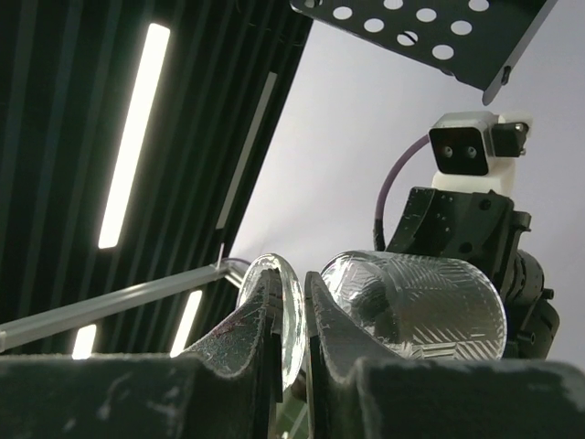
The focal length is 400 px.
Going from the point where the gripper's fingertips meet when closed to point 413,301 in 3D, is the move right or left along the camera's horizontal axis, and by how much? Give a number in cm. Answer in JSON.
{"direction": "right", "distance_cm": 4.9}

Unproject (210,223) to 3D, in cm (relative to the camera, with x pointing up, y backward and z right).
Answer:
(-2.9, -276.9, -56.5)

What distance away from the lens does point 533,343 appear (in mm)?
327

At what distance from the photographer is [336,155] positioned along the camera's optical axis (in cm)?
89.5

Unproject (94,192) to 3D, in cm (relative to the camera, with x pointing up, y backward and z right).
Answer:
(13.1, -195.1, -96.2)

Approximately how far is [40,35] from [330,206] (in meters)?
1.327

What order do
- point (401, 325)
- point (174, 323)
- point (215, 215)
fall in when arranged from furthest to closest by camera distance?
point (174, 323), point (215, 215), point (401, 325)

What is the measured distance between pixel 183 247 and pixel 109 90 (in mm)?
1167

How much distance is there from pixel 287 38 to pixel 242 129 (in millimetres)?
631

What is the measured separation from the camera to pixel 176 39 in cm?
191.1

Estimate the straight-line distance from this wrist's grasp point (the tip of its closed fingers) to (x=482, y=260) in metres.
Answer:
0.153

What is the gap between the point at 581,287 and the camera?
66.5 cm

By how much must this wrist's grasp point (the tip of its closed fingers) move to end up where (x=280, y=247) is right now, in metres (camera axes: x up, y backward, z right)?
(-0.050, -0.861, -0.032)

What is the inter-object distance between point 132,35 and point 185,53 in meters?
0.292

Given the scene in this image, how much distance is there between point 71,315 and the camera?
0.750 metres

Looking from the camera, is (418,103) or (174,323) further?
(174,323)

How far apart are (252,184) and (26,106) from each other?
152.0 centimetres

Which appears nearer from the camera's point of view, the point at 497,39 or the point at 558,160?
the point at 497,39

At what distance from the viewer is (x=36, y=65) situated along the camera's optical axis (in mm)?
1511

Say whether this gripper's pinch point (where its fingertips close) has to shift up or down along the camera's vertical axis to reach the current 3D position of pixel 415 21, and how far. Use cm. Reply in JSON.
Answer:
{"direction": "up", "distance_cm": 24.8}

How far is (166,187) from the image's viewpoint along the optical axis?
90.68 inches

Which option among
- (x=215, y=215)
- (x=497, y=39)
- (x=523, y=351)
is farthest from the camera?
(x=215, y=215)

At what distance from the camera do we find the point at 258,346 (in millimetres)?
79

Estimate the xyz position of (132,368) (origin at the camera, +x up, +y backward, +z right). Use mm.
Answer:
(-13, -34, -13)

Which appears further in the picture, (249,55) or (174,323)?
(174,323)

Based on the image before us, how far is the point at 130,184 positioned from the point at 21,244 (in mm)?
557

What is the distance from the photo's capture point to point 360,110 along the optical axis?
85.2 centimetres
